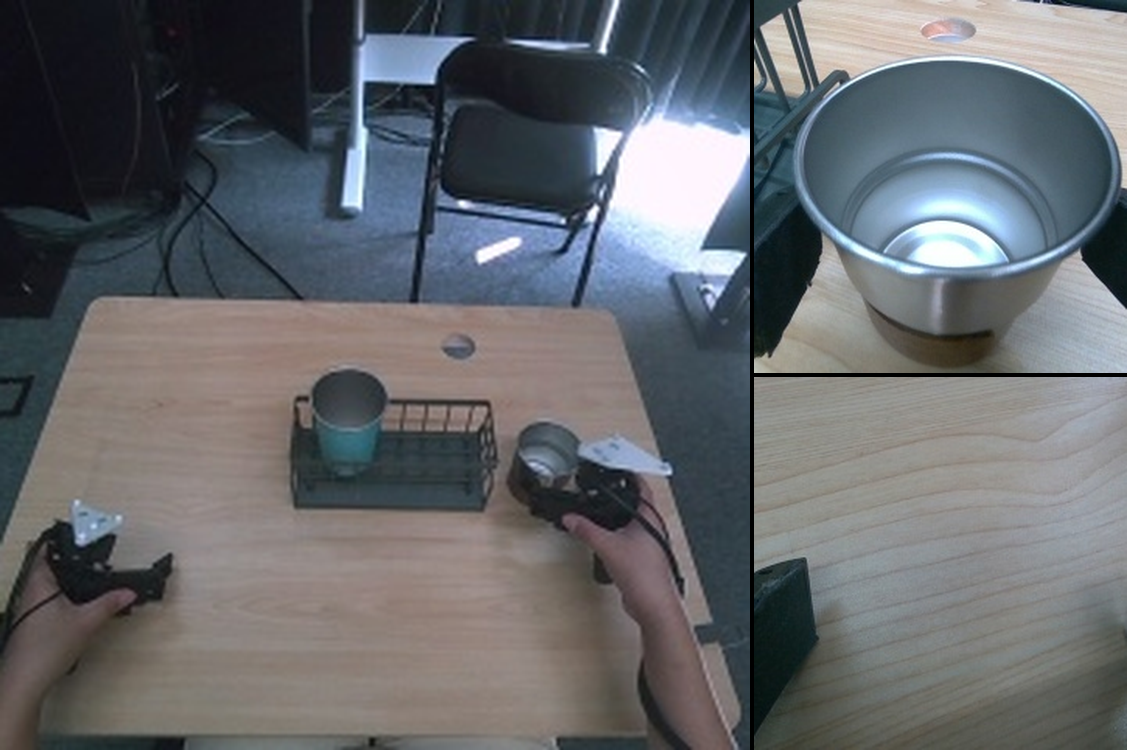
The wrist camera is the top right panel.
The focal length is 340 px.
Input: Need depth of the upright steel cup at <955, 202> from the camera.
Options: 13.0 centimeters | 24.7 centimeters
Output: 13.0 centimeters
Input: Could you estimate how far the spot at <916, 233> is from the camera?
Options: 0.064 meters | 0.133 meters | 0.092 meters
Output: 0.133 meters
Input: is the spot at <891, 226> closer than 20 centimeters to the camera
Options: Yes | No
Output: Yes
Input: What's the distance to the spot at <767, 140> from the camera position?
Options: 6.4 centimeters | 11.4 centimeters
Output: 11.4 centimeters
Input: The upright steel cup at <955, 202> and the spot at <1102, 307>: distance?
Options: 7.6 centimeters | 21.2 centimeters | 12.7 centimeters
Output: 7.6 centimeters
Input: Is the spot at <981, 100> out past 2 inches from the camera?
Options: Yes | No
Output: Yes
